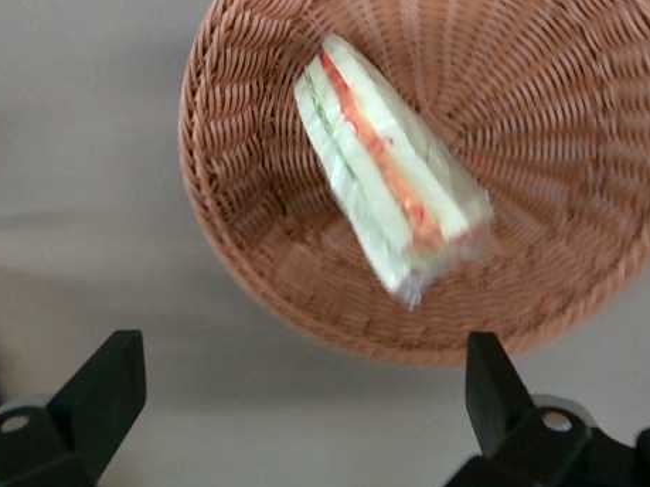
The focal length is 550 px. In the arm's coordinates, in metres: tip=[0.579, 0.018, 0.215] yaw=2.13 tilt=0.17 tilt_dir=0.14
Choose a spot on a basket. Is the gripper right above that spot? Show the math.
Basket: at (511, 17)
Spot straight below the gripper: (342, 186)
Gap right in the image ≈ 0.097 m
Gap up in the image ≈ 0.080 m
Image right, in the arm's axes = (cos(yaw), sin(yaw)) = (cos(2.13), sin(2.13)) = (-0.531, 0.848)
Image up, in the arm's axes = (-sin(yaw), cos(yaw)) = (-0.848, -0.531)
Move = gap right × image right + gap up × image up = 0.097 × (-0.531, 0.848) + 0.080 × (-0.848, -0.531) = (-0.119, 0.040) m
Target = tip + move = (0.579, 0.018) + (-0.119, 0.040) = (0.460, 0.058) m
Length of the move = √((-0.119)² + 0.040²) = 0.126 m
Lined up (within 0.02 m)? 0.126 ≥ 0.02, so no
